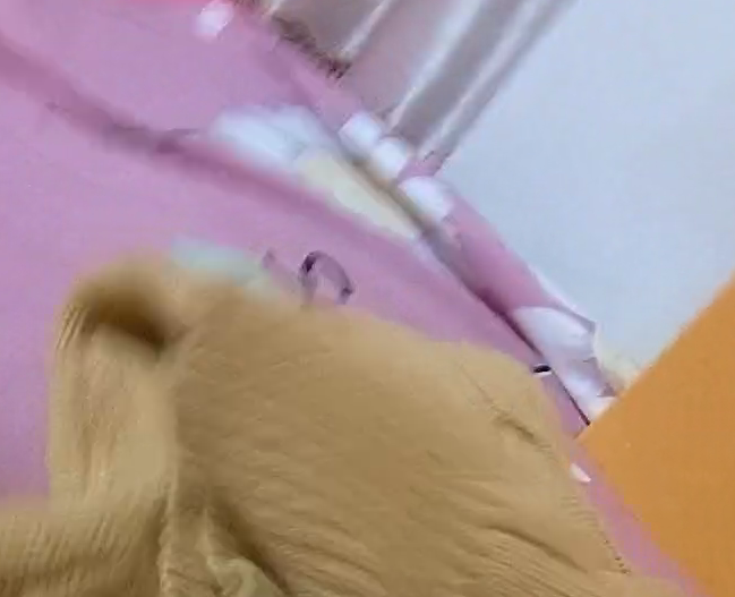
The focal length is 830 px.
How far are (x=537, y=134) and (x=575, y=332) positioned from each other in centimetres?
17.6

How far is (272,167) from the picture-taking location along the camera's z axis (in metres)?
0.440

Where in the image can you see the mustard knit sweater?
[358, 450]

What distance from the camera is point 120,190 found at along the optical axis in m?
0.336

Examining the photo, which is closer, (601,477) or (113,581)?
(113,581)

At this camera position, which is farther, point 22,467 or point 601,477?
point 601,477

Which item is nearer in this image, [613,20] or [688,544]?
[688,544]

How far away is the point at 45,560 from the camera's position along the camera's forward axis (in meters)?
0.126

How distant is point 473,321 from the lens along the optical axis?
1.408 feet

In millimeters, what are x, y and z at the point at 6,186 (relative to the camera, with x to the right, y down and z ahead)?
(-128, -44, 285)

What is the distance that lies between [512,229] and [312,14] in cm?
41.1

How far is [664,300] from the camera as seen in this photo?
464 mm

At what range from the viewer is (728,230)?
448 mm

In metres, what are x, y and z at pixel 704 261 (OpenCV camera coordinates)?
(0.189, -0.027, 0.453)

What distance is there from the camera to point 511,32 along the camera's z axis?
0.655m

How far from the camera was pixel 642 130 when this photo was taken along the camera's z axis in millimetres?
504

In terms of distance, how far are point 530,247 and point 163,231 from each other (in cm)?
27.8

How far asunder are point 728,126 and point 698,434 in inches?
7.51
